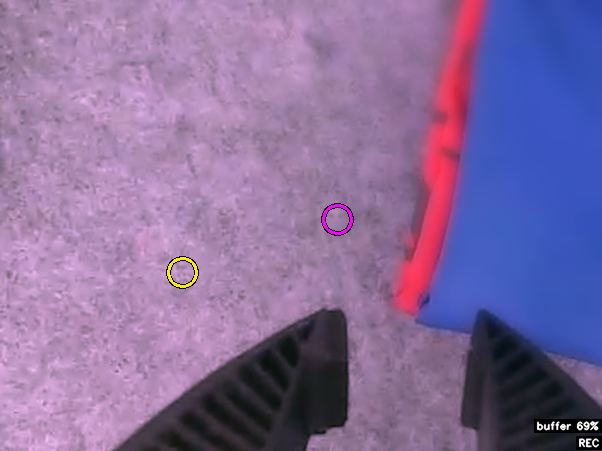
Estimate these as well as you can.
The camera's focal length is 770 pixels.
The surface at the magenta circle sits 26.2 centimetres from the camera.
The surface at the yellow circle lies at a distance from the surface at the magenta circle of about 5.6 centimetres.
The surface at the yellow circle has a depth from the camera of 27.0 centimetres.
